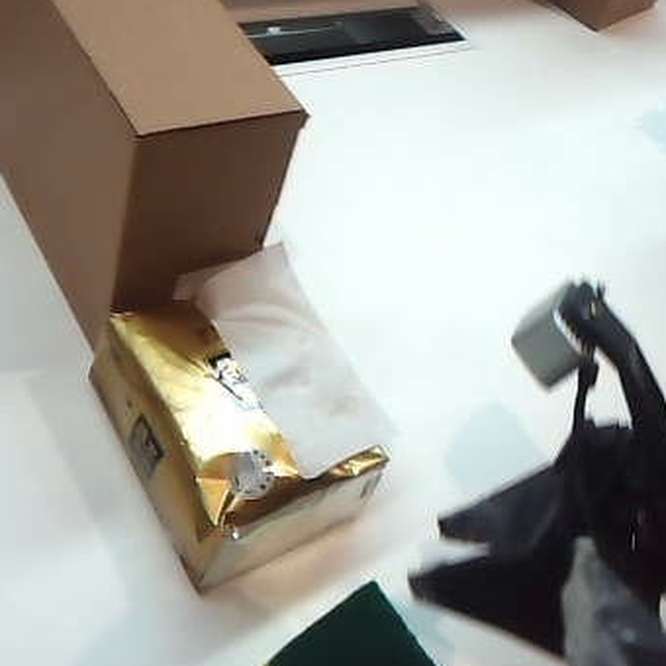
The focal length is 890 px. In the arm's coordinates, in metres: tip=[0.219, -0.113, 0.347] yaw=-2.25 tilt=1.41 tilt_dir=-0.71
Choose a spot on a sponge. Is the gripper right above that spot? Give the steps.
Sponge: at (361, 651)
Where the gripper would land: below the image
Offset right in the image ≈ 0.089 m
Offset up in the image ≈ 0.148 m
Image right, in the arm's axes = (cos(yaw), sin(yaw)) = (cos(-2.25), sin(-2.25)) = (-0.628, -0.778)
Image up, in the arm's axes = (-sin(yaw), cos(yaw)) = (0.778, -0.628)
Move = offset right × image right + offset up × image up = 0.089 × (-0.628, -0.778) + 0.148 × (0.778, -0.628) = (0.059, -0.162) m
Target = tip + move = (0.219, -0.113) + (0.059, -0.162) = (0.278, -0.275) m
Distance to move = √(0.059² + (-0.162)²) = 0.172 m
Lined up (within 0.02 m)? 0.172 ≥ 0.02, so no
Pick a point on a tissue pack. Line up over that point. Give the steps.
Tissue pack: at (214, 461)
Where the gripper would land: below the image
Offset right in the image ≈ 0.007 m
Offset up in the image ≈ 0.208 m
Image right, in the arm's axes = (cos(yaw), sin(yaw)) = (cos(-2.25), sin(-2.25)) = (-0.628, -0.778)
Image up, in the arm's axes = (-sin(yaw), cos(yaw)) = (0.778, -0.628)
Move = offset right × image right + offset up × image up = 0.007 × (-0.628, -0.778) + 0.208 × (0.778, -0.628) = (0.157, -0.136) m
Target = tip + move = (0.219, -0.113) + (0.157, -0.136) = (0.376, -0.249) m
Distance to move = √(0.157² + (-0.136)²) = 0.208 m
Lined up before the move (within 0.02 m)? 0.208 ≥ 0.02, so no
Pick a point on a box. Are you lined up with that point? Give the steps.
Box: at (140, 128)
Where the gripper would land: below the image
Offset right in the image ≈ -0.055 m
Offset up in the image ≈ 0.283 m
Image right, in the arm's axes = (cos(yaw), sin(yaw)) = (cos(-2.25), sin(-2.25)) = (-0.628, -0.778)
Image up, in the arm's axes = (-sin(yaw), cos(yaw)) = (0.778, -0.628)
Move = offset right × image right + offset up × image up = -0.055 × (-0.628, -0.778) + 0.283 × (0.778, -0.628) = (0.255, -0.135) m
Target = tip + move = (0.219, -0.113) + (0.255, -0.135) = (0.474, -0.248) m
Distance to move = √(0.255² + (-0.135)²) = 0.289 m
Lined up (within 0.02 m)? 0.289 ≥ 0.02, so no
